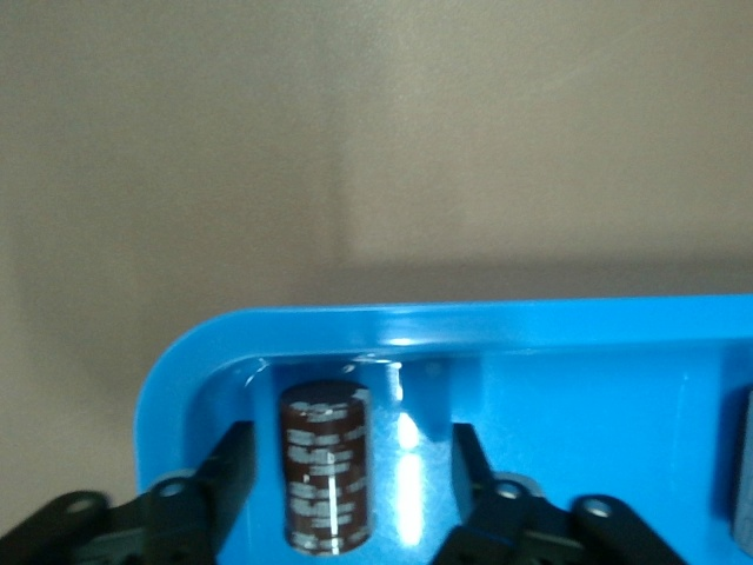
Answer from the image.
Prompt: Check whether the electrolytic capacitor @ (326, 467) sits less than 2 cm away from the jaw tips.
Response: no

